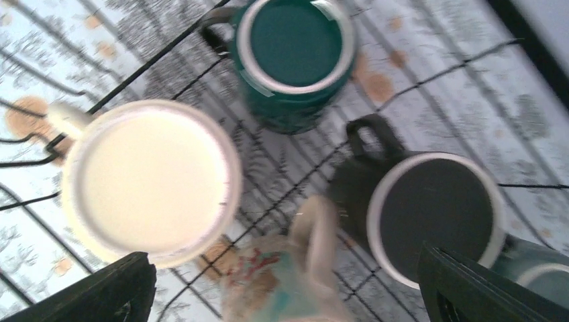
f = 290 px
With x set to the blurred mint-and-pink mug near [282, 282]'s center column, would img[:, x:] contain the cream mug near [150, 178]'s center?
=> No.
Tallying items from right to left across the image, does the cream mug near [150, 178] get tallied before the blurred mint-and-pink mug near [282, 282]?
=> No.
